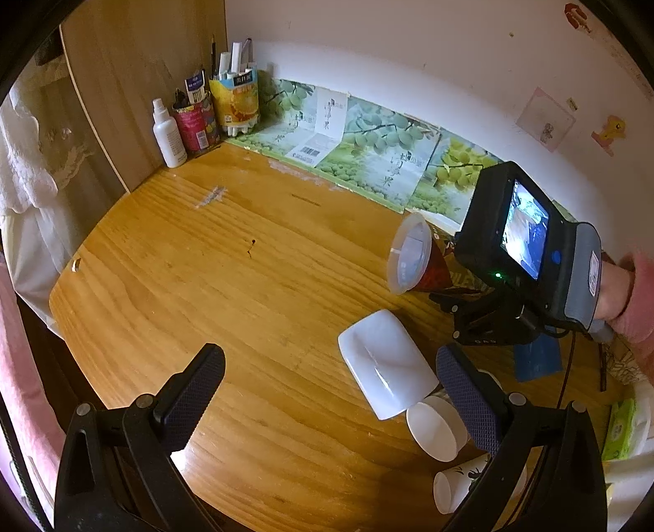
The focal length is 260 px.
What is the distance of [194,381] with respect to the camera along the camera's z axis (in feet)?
0.255

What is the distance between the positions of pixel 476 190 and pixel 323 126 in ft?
1.143

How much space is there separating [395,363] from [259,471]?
0.558 ft

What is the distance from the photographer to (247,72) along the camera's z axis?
1.015ft

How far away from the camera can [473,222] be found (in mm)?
136

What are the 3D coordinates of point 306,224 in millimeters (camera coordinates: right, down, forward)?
(-26, -53, 322)

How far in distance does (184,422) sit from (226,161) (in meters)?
0.405

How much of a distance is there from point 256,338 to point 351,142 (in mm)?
351

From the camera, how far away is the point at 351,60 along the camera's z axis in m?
0.284

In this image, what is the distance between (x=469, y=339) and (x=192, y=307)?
283mm

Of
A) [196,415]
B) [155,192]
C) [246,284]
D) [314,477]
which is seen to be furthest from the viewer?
[155,192]

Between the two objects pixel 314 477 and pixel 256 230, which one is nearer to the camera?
pixel 314 477

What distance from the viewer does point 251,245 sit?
301mm

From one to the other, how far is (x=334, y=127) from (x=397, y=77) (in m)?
0.153

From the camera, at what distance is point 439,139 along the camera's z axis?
0.321 m

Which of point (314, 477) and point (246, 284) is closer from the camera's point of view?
point (314, 477)

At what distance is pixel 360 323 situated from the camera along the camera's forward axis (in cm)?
21.5

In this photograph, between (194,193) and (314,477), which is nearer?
(314,477)

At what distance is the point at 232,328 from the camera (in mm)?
251

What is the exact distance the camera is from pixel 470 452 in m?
0.195

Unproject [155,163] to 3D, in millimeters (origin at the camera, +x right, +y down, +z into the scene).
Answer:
(-308, -186, 357)

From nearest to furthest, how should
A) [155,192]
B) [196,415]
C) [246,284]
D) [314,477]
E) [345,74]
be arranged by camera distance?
[196,415]
[314,477]
[246,284]
[345,74]
[155,192]

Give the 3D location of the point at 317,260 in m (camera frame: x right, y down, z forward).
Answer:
(-0.011, -0.006, 0.297)
